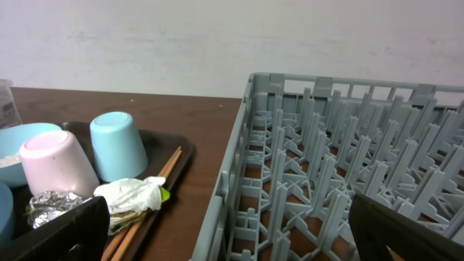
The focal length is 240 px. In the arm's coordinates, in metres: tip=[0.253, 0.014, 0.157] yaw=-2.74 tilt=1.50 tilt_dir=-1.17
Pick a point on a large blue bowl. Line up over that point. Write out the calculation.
Large blue bowl: at (17, 134)
Going straight down, the gripper lands: below the image
Error right in the image ≈ -0.324 m
Error up in the image ≈ 0.237 m
Image right, in the arm's axes = (cos(yaw), sin(yaw)) = (cos(-2.74), sin(-2.74)) = (-0.920, -0.391)
Image up, in the arm's axes = (-sin(yaw), cos(yaw)) = (0.391, -0.920)
Move = error right × image right + error up × image up = -0.324 × (-0.920, -0.391) + 0.237 × (0.391, -0.920) = (0.391, -0.091) m
Goal = tip + move = (0.253, 0.014) + (0.391, -0.091) = (0.644, -0.077) m
Distance to move = √(0.391² + (-0.091)²) = 0.401 m
Lined up to begin with (within 0.02 m)? 0.401 ≥ 0.02, so no
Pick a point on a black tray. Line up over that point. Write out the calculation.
Black tray: at (162, 143)
Going straight down, the gripper lands: below the image
Error right in the image ≈ -0.124 m
Error up in the image ≈ 0.291 m
Image right, in the arm's axes = (cos(yaw), sin(yaw)) = (cos(-2.74), sin(-2.74)) = (-0.920, -0.391)
Image up, in the arm's axes = (-sin(yaw), cos(yaw)) = (0.391, -0.920)
Move = error right × image right + error up × image up = -0.124 × (-0.920, -0.391) + 0.291 × (0.391, -0.920) = (0.228, -0.219) m
Goal = tip + move = (0.253, 0.014) + (0.228, -0.219) = (0.481, -0.205) m
Distance to move = √(0.228² + (-0.219)²) = 0.316 m
Lined up to begin with (within 0.02 m)? 0.316 ≥ 0.02, so no
